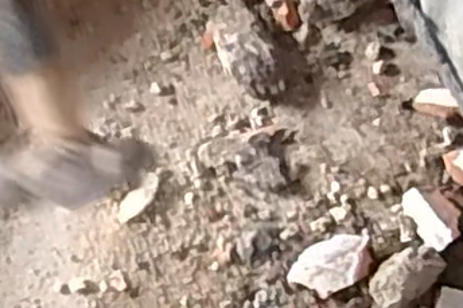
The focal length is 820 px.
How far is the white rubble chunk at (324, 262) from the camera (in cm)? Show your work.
Endpoints: (288, 283), (369, 248)
True span ~ 6.4 cm
Apparent span = sqrt((369 - 288)**2 + (283 - 248)**2) = 88 px
Depth = focal length * true span / apparent span = 820 * 6.4 / 88 = 59.6 cm
